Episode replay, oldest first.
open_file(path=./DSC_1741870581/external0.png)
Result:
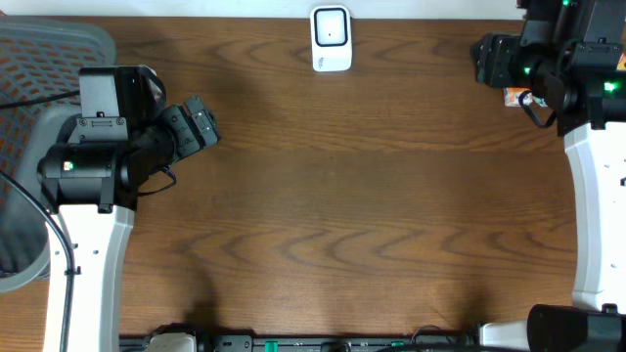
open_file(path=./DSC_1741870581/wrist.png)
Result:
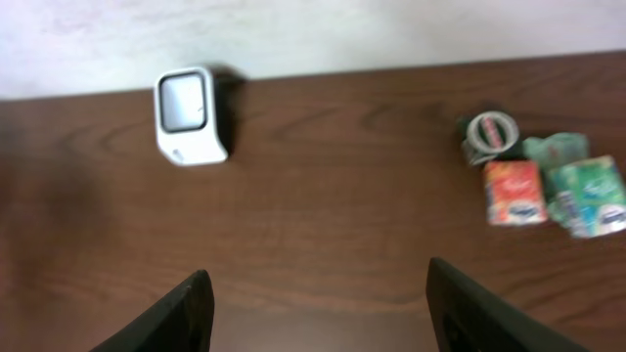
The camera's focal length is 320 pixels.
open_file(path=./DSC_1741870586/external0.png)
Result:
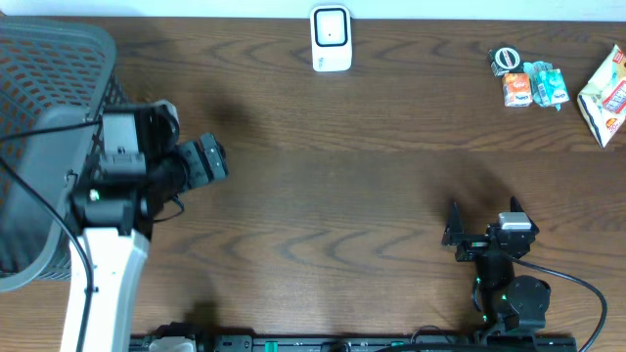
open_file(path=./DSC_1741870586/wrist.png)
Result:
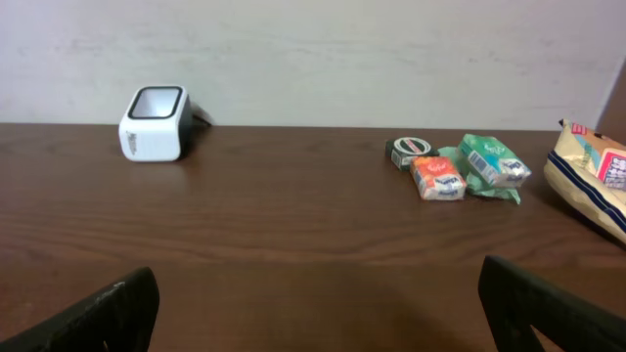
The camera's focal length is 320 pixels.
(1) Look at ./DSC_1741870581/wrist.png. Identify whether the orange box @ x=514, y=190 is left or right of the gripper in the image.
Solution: In the photo, the orange box @ x=514, y=190 is found to the right of the gripper.
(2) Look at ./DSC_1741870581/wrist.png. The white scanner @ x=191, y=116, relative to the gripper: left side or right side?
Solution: Relative to my fingers, the white scanner @ x=191, y=116 is on my left.
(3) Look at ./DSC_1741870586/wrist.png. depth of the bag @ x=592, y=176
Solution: The bag @ x=592, y=176 lies at roughly 359 millimeters from the camera.
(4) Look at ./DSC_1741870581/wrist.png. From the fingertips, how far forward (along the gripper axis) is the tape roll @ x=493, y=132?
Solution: In the gripper's forward direction, the gap from the tips to the tape roll @ x=493, y=132 measures 316 millimeters.
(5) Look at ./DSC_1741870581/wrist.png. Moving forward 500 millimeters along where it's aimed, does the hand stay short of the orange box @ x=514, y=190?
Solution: No
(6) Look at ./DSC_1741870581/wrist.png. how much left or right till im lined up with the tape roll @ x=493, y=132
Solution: To line the gripper up with the tape roll @ x=493, y=132, it needs to move 230 millimeters right.
